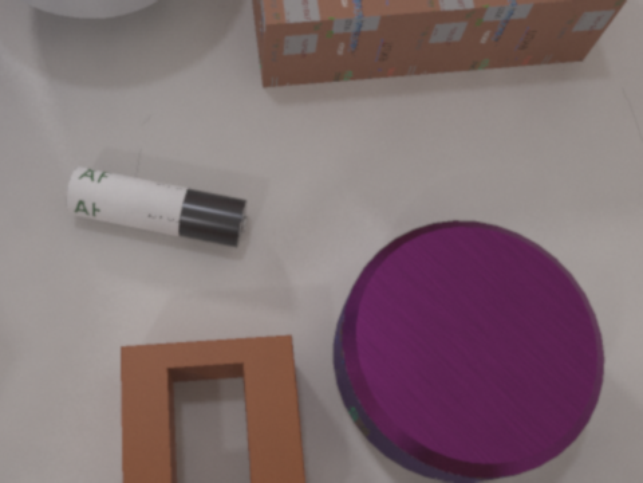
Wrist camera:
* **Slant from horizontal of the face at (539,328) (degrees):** 0 degrees
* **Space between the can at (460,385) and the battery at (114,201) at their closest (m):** 0.044 m
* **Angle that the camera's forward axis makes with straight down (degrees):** 21 degrees
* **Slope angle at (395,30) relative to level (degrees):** 90 degrees
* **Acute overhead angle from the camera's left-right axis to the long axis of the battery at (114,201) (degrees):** 10 degrees
